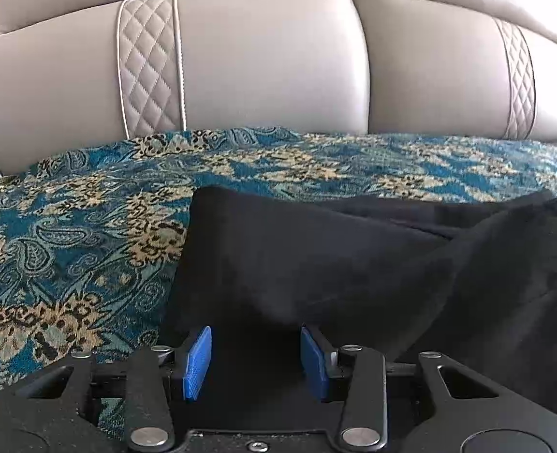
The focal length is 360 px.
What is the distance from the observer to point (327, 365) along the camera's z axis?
0.326 feet

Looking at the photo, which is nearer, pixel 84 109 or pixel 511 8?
pixel 84 109

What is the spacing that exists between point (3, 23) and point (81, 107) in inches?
9.68

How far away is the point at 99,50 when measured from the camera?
419 mm

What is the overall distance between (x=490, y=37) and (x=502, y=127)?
179 millimetres

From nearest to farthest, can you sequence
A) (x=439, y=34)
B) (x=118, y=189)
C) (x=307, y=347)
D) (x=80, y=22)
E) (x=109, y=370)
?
(x=109, y=370)
(x=307, y=347)
(x=118, y=189)
(x=80, y=22)
(x=439, y=34)

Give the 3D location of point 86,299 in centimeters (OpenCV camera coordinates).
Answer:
(-12.5, 4.7, 21.0)

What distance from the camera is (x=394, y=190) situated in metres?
0.34

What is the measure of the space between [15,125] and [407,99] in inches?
24.61

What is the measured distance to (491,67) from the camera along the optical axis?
549 mm

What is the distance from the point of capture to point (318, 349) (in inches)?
4.34

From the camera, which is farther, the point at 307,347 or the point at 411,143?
the point at 411,143

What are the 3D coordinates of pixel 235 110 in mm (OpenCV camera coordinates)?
(-59, -165, 489)

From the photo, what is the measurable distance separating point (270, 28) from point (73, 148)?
13.18 inches

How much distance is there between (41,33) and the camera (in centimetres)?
40.2

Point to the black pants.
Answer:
[356, 269]

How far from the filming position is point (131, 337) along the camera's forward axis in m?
0.19

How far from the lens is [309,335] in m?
0.13

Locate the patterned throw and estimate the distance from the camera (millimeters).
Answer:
(18,240), 266 millimeters
